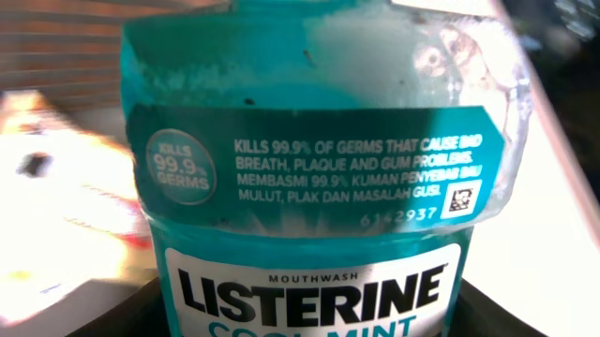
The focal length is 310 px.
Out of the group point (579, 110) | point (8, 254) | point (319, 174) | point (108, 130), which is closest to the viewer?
point (319, 174)

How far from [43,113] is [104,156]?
57mm

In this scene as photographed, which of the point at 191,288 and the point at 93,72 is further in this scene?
the point at 93,72

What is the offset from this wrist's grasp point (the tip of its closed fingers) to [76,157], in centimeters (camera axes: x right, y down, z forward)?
(-19.4, -4.3, 16.5)

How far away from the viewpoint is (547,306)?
0.548 metres

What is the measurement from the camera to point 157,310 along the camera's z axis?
68mm

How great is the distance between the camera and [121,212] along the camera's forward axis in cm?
28.1

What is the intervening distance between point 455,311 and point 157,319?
6.5 centimetres

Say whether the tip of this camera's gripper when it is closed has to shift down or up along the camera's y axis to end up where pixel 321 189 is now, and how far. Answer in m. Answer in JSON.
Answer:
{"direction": "up", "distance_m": 0.030}

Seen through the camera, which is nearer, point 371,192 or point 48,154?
point 371,192

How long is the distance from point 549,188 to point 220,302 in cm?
59.2

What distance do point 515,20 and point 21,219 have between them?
2.038 feet

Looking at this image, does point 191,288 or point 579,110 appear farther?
point 579,110

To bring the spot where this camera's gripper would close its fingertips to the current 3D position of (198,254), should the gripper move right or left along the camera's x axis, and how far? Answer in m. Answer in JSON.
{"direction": "left", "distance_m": 0.018}

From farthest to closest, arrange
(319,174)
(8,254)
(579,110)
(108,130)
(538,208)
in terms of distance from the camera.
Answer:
1. (538,208)
2. (579,110)
3. (108,130)
4. (8,254)
5. (319,174)

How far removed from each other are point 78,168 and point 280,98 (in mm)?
285

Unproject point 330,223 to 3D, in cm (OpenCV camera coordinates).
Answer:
(0.5, 0.9, 5.2)

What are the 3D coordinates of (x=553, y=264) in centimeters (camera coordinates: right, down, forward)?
(43.8, 16.6, 52.4)

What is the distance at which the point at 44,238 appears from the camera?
0.245 m

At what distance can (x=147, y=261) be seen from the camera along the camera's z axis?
0.300m

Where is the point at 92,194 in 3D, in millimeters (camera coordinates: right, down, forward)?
(-185, 22, 266)

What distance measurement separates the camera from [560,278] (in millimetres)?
529

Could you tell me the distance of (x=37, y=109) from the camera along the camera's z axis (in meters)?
0.255

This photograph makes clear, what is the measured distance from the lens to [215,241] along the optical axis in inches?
2.17

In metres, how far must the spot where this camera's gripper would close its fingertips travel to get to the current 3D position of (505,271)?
0.615

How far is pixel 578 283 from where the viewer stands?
1.702ft

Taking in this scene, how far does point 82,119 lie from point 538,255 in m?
0.714
